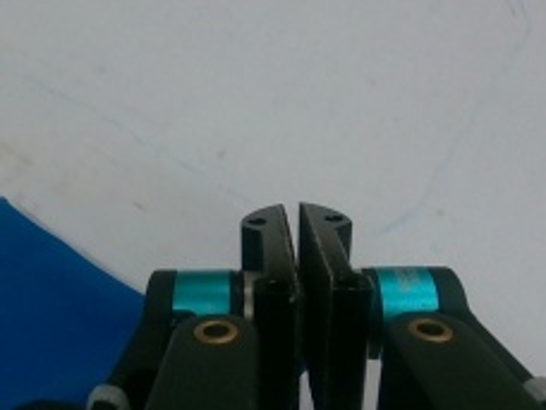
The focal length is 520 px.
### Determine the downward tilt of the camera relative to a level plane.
about 55 degrees

